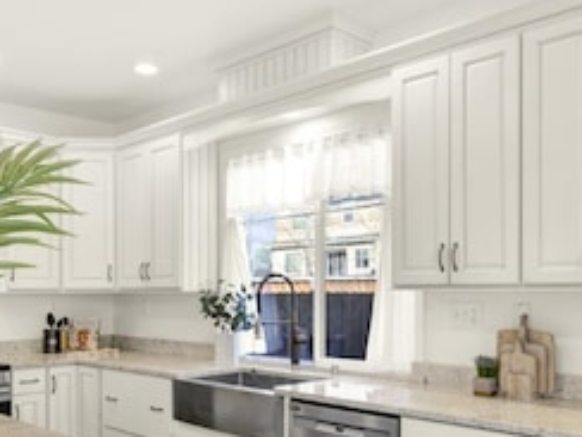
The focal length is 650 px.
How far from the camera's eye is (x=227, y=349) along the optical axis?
12.6ft

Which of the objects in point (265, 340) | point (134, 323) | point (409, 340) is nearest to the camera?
point (409, 340)

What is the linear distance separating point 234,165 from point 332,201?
2.65 feet

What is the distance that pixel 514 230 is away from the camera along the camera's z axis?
101 inches

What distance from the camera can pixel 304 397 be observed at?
2.73 metres

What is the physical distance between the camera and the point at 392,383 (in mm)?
3147

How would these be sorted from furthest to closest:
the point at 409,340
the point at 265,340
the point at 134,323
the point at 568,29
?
the point at 134,323 > the point at 265,340 > the point at 409,340 > the point at 568,29

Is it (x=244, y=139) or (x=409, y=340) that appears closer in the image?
(x=409, y=340)

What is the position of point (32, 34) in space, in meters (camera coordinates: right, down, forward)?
(-1.37, -0.95, 3.56)

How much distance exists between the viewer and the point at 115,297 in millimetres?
5054

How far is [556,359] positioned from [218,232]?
2.29 m

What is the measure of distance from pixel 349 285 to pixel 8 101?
2.82 meters

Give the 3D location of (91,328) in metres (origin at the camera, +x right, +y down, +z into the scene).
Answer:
(-1.49, 0.84, 4.81)

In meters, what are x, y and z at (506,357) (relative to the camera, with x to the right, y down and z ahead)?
(0.90, 0.59, 2.69)

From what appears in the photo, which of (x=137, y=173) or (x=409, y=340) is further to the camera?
(x=137, y=173)

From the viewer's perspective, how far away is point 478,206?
268 cm

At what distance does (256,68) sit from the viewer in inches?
147

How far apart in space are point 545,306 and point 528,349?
0.20 m

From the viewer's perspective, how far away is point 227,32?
355cm

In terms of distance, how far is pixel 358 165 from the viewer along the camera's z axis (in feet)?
11.4

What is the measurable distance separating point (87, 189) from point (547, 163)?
3.12 metres

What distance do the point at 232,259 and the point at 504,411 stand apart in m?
2.23
